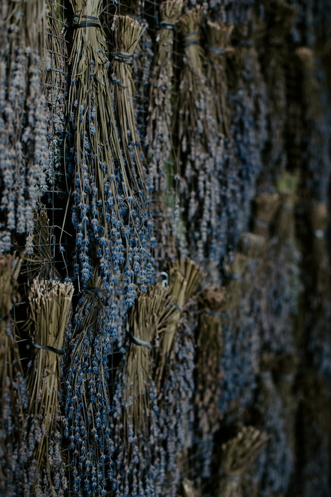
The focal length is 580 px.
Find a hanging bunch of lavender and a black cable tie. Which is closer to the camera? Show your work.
Hanging bunch of lavender: pixel (246, 125), depth ≈ 105.2 cm
Black cable tie: pixel (47, 348), depth ≈ 77.2 cm
Comparison: 77.2 < 105.2
Answer: black cable tie
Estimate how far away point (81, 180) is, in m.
0.783
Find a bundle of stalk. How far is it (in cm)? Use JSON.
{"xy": [208, 371], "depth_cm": 99.4}
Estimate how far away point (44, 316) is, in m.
0.766
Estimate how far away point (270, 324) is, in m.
1.231
